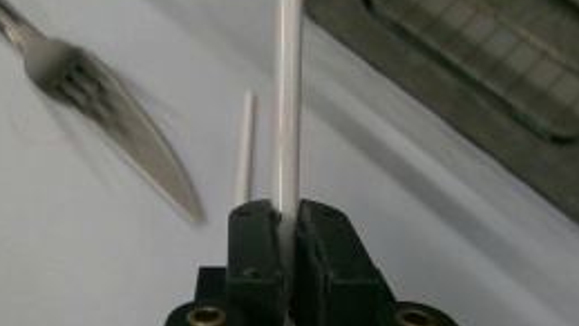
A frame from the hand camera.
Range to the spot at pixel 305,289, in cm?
approximately 8.4 centimetres
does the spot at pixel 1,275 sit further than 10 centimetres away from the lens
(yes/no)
yes
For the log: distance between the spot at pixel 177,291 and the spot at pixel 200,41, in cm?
approximately 10.8 centimetres
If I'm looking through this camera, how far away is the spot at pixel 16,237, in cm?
approximately 18.2 centimetres
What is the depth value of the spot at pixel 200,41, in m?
approximately 0.213 metres
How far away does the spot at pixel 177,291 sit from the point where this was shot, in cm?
approximately 17.4 centimetres
